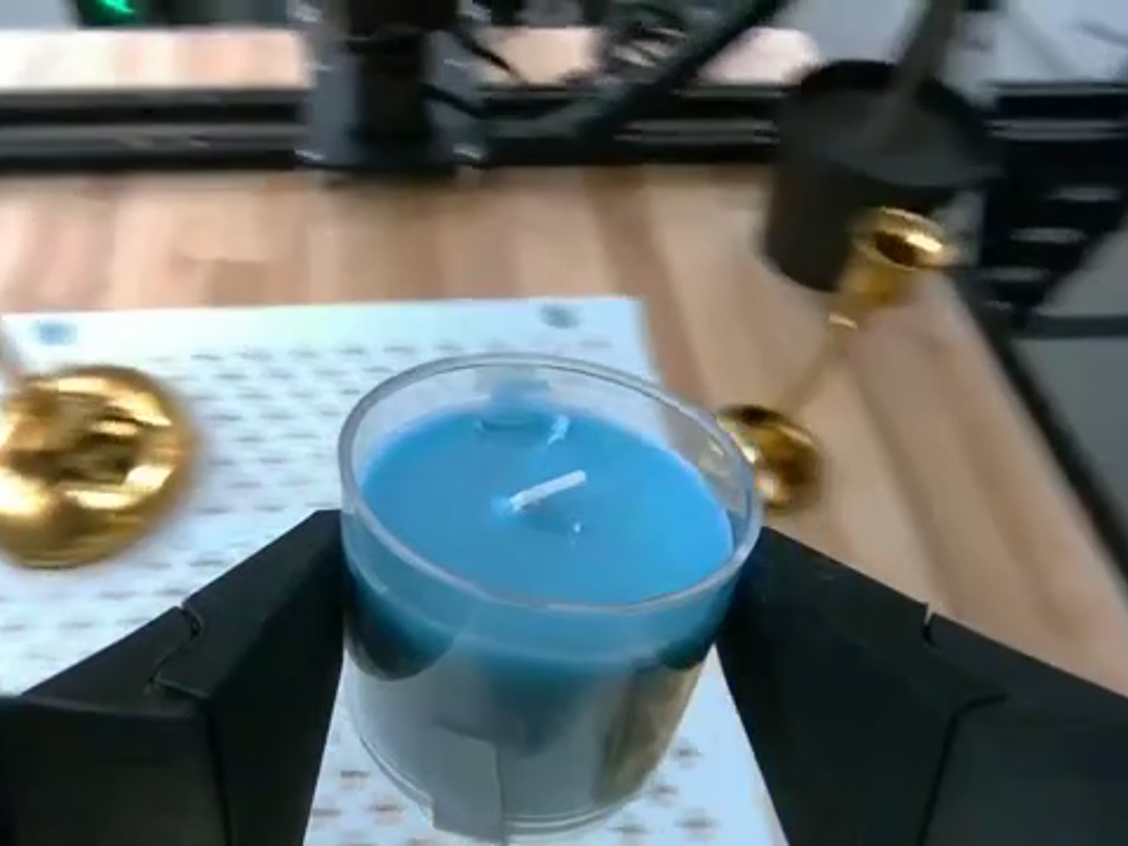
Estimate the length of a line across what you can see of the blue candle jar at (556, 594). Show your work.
True size ~ 4.4 cm
Endpoints: (354, 603), (732, 588)
Size in pixels = sqrt((732 - 354)**2 + (603 - 588)**2) = 378 px
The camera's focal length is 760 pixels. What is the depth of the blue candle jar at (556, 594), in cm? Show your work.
Depth = focal length * true size / size in pixels = 760 * 4.4 / 378 = 8.8 cm
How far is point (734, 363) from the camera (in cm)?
45.6
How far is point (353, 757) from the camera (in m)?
0.183
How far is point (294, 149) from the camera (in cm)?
52.8
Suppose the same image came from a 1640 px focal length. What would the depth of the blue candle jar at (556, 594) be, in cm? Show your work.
Depth = focal length * true size / size in pixels = 1640 * 4.4 / 378 = 19.1 cm
